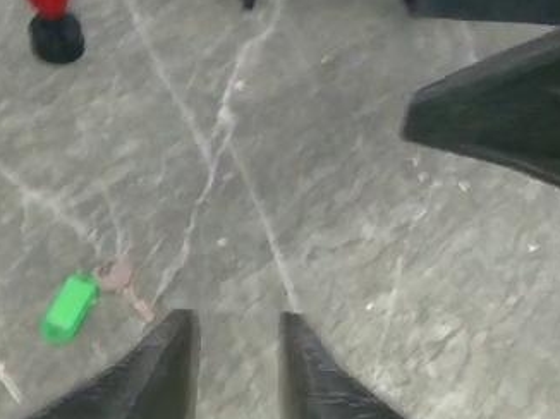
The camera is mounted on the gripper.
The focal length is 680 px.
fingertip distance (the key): 0.306 m
